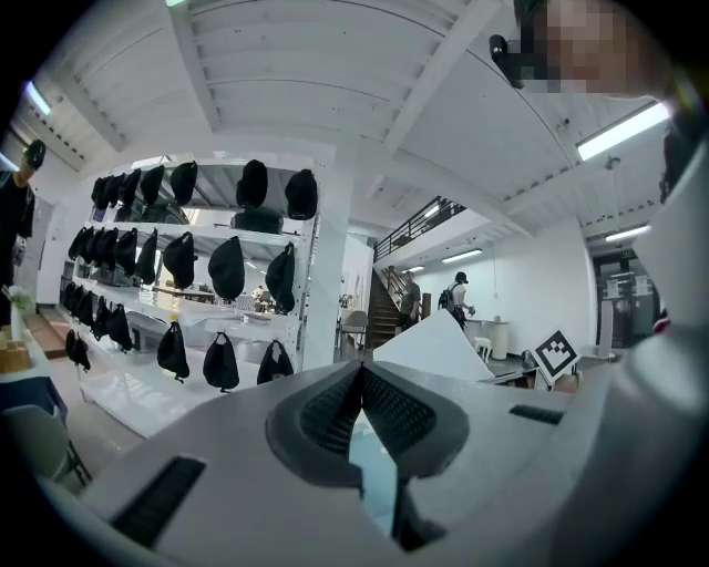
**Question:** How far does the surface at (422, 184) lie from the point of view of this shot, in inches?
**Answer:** 66.7 inches or so.

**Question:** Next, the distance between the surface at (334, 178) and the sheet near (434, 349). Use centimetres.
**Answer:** ~144.8 centimetres

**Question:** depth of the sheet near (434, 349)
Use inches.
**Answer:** Looks like 13.2 inches.

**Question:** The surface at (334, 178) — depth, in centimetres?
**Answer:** 129.4 centimetres or so.

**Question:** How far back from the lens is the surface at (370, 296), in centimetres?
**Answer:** The depth is 346.1 centimetres.

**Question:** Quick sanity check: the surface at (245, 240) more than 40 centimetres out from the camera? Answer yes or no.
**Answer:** Yes.

